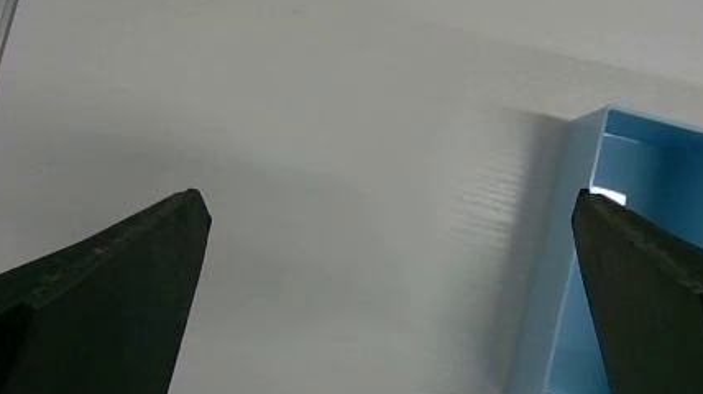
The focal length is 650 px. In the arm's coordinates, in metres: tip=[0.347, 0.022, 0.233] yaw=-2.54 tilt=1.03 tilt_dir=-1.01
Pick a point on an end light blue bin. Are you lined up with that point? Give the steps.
End light blue bin: at (667, 171)
Spot straight below the gripper: (381, 217)
Offset right in the image ~ 0.169 m
Offset up in the image ~ 0.025 m
Image right, in the arm's axes = (cos(yaw), sin(yaw)) = (cos(-2.54), sin(-2.54)) = (-0.824, -0.566)
Image up, in the arm's axes = (-sin(yaw), cos(yaw)) = (0.566, -0.824)
Move = offset right * image right + offset up * image up = 0.169 * (-0.824, -0.566) + 0.025 * (0.566, -0.824) = (-0.125, -0.116) m
New position = tip + move = (0.347, 0.022) + (-0.125, -0.116) = (0.222, -0.094) m
Length of the move = sqrt((-0.125)**2 + (-0.116)**2) = 0.171 m
Lined up (within 0.02 m)? 0.171 >= 0.02, so no
